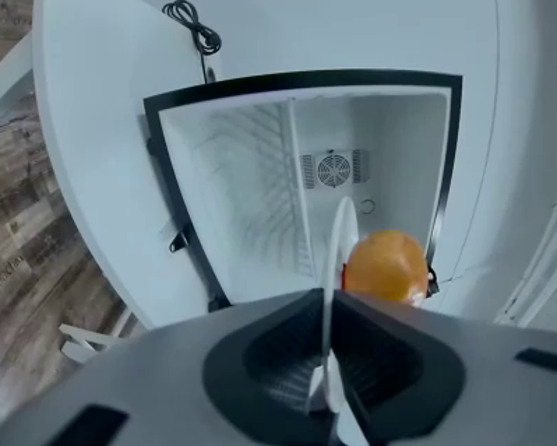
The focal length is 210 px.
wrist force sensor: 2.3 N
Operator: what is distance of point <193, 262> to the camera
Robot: 16.0 inches
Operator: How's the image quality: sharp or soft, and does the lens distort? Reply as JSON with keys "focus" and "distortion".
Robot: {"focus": "soft", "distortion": "wide-angle, fisheye-like"}
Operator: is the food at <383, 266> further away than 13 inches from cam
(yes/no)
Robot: no
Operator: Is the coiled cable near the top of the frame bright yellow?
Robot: No, the coiled cable is black.
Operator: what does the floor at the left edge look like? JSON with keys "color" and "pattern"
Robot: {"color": "greyish brown", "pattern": "wood planks"}
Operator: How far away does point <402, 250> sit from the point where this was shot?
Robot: 5.3 inches
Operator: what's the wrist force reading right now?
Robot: 2.3 N
